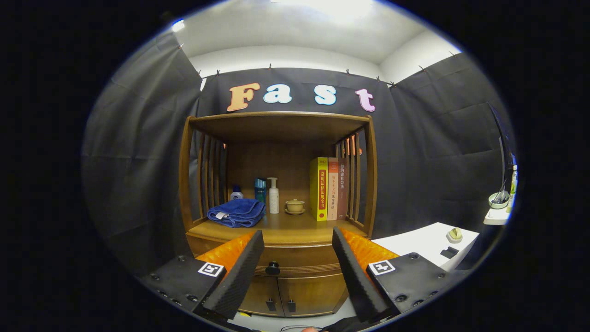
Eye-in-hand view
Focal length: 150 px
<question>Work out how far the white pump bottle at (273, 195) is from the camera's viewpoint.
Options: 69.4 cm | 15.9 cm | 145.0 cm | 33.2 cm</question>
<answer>69.4 cm</answer>
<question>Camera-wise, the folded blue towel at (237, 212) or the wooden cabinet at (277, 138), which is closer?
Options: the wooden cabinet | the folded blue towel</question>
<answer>the folded blue towel</answer>
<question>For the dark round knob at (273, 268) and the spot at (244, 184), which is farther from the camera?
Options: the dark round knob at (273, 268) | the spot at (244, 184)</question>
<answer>the spot at (244, 184)</answer>
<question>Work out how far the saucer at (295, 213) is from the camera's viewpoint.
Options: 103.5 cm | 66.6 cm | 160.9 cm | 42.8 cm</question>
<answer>66.6 cm</answer>
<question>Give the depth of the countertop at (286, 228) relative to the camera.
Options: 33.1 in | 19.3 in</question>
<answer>19.3 in</answer>
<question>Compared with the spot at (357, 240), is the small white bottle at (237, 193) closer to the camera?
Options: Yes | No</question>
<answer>No</answer>
